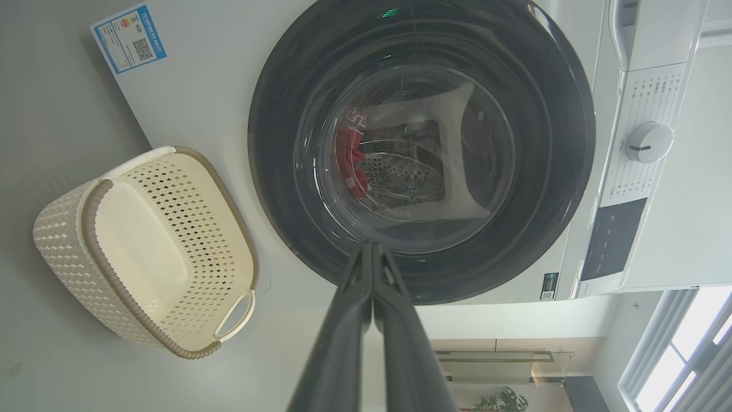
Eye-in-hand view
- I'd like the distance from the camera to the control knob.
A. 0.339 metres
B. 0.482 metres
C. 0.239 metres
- A.
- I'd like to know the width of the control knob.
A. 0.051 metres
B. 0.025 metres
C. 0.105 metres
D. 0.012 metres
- A.
